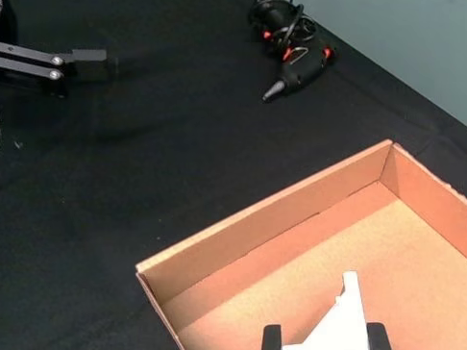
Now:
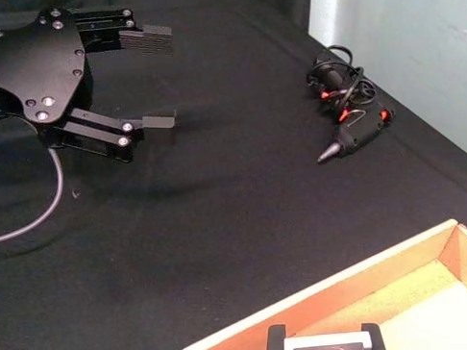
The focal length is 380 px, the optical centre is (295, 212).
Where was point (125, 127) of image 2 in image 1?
[55, 60]
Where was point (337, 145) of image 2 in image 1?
[282, 83]
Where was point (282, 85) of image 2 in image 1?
[225, 29]
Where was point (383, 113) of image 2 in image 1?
[327, 51]
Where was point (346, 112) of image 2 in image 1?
[289, 50]
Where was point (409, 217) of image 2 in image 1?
[353, 146]
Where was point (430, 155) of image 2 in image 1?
[373, 89]
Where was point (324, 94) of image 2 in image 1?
[266, 34]
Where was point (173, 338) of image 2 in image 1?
[130, 266]
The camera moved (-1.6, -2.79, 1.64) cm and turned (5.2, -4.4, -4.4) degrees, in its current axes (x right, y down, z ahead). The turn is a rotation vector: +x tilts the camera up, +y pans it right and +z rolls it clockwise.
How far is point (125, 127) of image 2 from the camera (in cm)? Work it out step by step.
In image 1: (55, 60)
Lens distortion: small
Corrected for the turn = (55, 60) rotated by (-5.2, 4.4, 4.4) degrees = (111, 89)
Parallax in y = 89 - 127 = -38 px
Pixels from centre = 89 - 212 = -123 px
Depth = (focal length × move down - pixels from centre × move ahead) / parallax = (380 × (-2.79) - (-123) × 1.64) / (-38) = (-1060.2 - (-201.72)) / (-38) = -858.48 / (-38) = 22.6 cm
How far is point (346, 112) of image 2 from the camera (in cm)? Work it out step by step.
In image 1: (289, 50)
Lens distortion: small
Corrected for the turn = (289, 50) rotated by (-5.2, 4.4, 4.4) degrees = (329, 90)
Parallax in y = 90 - 112 = -22 px
Pixels from centre = 90 - 212 = -122 px
Depth = (focal length × move down - pixels from centre × move ahead) / parallax = (380 × (-2.79) - (-122) × 1.64) / (-22) = (-1060.2 - (-200.08)) / (-22) = -860.12 / (-22) = 39.1 cm
